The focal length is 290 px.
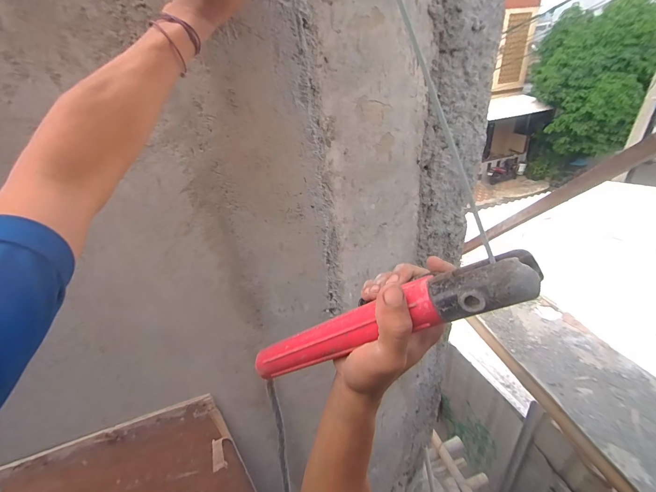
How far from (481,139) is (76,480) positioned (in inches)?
49.04

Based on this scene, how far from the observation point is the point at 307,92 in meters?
0.451

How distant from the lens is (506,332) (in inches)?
47.87

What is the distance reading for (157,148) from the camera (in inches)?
16.77

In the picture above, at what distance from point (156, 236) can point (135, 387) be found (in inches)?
14.13

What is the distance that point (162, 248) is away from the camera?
0.492 meters

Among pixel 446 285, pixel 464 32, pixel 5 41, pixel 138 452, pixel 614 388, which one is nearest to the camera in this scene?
pixel 446 285

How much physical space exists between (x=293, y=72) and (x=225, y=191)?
209mm

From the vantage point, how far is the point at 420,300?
20.5 cm

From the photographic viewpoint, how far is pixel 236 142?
455mm

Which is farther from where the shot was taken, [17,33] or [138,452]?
[138,452]

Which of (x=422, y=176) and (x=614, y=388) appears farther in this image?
(x=614, y=388)

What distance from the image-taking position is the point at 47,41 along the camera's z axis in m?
0.345

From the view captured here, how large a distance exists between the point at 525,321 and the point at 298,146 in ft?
4.226

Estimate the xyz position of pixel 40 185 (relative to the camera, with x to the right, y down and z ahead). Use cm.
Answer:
(-22.7, -4.7, 23.2)

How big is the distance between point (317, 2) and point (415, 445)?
1.729m

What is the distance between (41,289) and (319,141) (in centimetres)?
40.2

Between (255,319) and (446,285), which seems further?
(255,319)

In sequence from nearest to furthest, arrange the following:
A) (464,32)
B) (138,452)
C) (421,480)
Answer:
1. (464,32)
2. (138,452)
3. (421,480)

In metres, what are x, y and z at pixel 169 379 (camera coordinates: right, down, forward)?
(-0.337, 0.283, 0.626)

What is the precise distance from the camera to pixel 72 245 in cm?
23.5

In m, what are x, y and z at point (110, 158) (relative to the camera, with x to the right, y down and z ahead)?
(-0.207, -0.083, 0.280)

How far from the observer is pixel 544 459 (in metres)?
2.044
